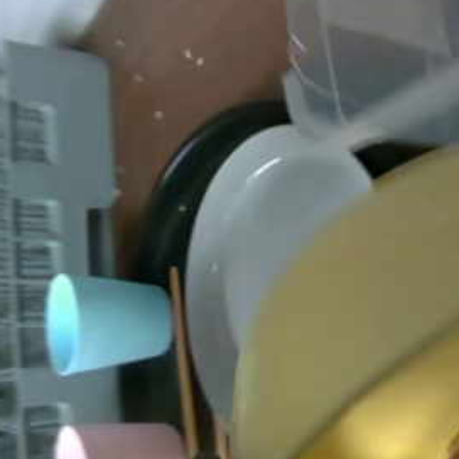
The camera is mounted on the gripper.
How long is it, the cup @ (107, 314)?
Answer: 10.3 cm
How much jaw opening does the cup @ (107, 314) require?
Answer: 6.4 cm
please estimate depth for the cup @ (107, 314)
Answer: 39.7 cm
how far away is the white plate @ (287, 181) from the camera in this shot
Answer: 32.0 cm
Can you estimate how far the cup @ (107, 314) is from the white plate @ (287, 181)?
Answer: 16.6 cm
